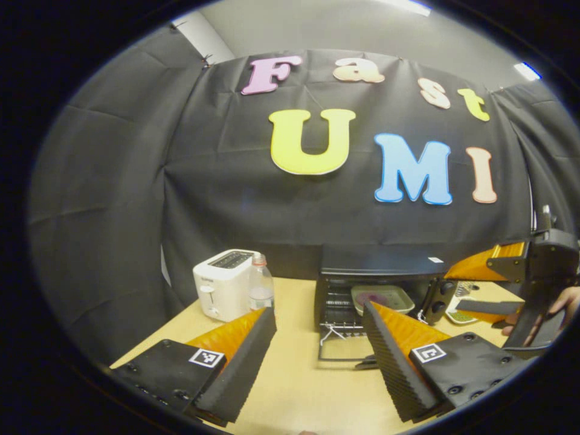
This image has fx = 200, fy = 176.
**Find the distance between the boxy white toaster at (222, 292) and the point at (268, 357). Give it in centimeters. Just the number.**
21.2

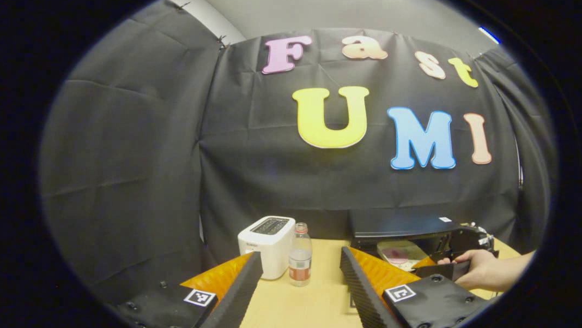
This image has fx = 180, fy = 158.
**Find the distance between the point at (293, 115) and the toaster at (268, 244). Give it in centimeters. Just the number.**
63.9

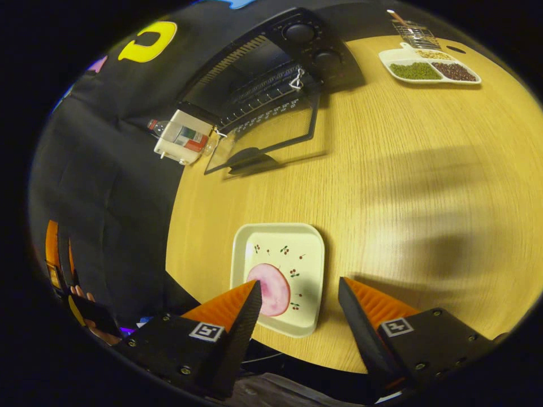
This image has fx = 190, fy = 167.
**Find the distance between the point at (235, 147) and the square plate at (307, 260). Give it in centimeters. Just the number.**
23.6

